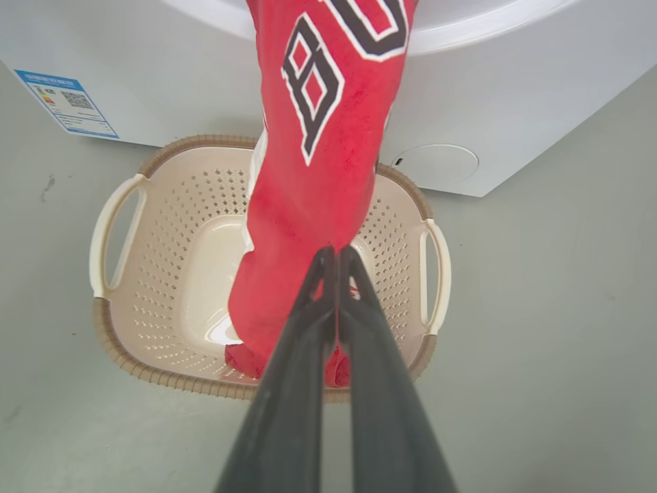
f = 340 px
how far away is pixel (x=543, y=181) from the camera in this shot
around 0.580 metres
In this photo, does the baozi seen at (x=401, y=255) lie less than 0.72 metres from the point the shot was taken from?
I can't see the baozi here.
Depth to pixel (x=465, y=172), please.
around 0.454 metres
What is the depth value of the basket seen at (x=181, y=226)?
around 0.424 metres
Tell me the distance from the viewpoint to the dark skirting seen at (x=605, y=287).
There isn't a dark skirting in this view.
